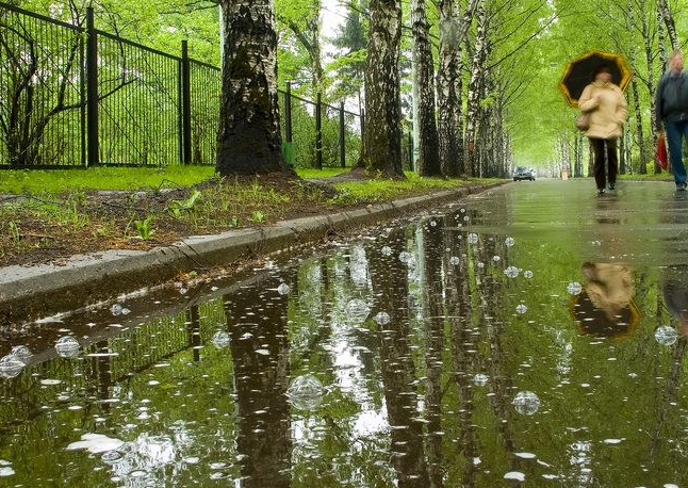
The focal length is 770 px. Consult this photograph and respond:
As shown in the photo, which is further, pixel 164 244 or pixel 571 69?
pixel 571 69

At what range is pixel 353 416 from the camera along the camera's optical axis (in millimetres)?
2132

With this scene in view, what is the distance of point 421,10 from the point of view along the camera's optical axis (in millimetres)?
21450

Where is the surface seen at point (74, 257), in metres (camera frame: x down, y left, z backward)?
(0.07, 1.44, -4.14)

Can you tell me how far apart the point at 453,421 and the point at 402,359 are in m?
0.71

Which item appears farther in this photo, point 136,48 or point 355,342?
point 136,48

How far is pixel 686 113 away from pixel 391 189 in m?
4.68

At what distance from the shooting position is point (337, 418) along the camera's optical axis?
2.13m

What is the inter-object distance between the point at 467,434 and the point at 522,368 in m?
0.71

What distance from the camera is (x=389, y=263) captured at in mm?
5592

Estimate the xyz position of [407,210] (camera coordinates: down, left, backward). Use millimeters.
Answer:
(-491, -928, -11308)

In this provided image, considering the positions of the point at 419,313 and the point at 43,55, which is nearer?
the point at 419,313

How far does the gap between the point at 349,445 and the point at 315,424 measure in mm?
198

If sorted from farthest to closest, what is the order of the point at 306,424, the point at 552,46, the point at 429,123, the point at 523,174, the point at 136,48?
the point at 523,174 → the point at 552,46 → the point at 429,123 → the point at 136,48 → the point at 306,424

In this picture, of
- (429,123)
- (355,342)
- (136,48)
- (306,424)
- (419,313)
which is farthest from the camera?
(429,123)

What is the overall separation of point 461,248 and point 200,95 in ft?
32.5

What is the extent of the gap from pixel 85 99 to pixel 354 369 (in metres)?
10.2

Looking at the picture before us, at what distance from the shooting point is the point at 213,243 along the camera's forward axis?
529cm

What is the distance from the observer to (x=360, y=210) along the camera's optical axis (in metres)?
8.95

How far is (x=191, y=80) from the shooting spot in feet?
49.0

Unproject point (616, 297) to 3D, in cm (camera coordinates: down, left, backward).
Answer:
(27, -139, -393)

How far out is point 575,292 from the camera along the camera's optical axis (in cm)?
413

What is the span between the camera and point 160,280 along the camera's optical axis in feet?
14.9
